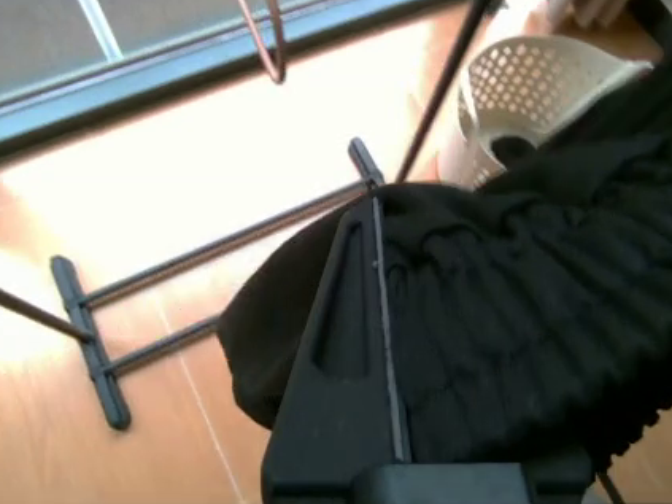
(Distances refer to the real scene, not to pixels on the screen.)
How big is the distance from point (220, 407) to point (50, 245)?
513 mm

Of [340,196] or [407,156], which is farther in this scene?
[340,196]

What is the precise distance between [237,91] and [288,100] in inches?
5.06

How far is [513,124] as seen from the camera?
4.420 ft

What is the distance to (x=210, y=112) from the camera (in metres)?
1.281

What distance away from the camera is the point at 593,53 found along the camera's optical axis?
3.645 feet

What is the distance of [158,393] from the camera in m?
1.106

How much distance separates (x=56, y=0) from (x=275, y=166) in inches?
21.61

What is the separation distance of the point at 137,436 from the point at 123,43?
855mm

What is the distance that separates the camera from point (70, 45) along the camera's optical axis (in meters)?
1.113

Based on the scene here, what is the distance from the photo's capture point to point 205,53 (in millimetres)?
1247

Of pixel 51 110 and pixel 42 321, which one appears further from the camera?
pixel 51 110

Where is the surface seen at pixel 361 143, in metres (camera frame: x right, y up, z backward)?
(0.062, 0.270, -1.284)

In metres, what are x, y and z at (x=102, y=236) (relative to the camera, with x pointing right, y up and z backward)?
(-0.521, 0.037, -1.173)

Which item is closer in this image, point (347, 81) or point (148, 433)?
point (148, 433)

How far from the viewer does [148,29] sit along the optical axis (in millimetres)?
1176

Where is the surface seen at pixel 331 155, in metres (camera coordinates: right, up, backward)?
(-0.013, 0.244, -1.299)

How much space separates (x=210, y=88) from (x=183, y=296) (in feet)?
1.718

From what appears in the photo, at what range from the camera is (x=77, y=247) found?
1.160 metres

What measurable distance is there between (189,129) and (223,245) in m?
0.304

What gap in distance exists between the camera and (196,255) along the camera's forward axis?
3.870 ft
